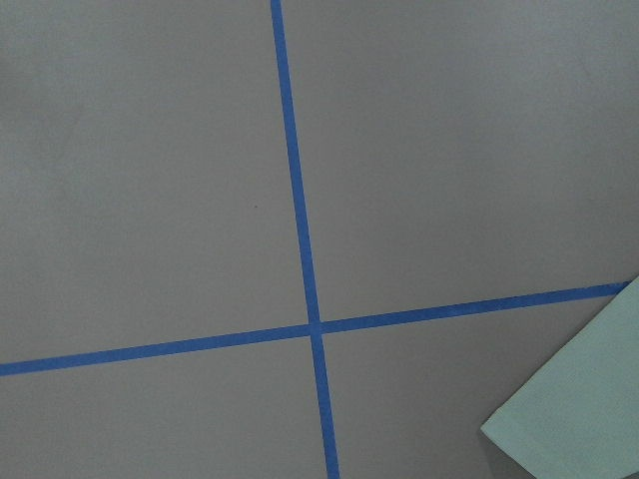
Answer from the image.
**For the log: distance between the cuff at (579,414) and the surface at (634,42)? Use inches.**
I get 13.5 inches.

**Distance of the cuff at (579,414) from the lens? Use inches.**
The cuff at (579,414) sits about 14.9 inches away.

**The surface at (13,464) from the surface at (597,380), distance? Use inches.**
Looks like 19.3 inches.

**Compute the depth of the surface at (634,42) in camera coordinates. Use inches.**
The depth is 16.9 inches.

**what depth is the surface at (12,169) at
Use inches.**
The camera is 16.6 inches from the surface at (12,169).

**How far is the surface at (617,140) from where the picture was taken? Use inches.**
Roughly 16.4 inches.

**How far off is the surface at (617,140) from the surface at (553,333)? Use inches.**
Best guess: 7.3 inches.

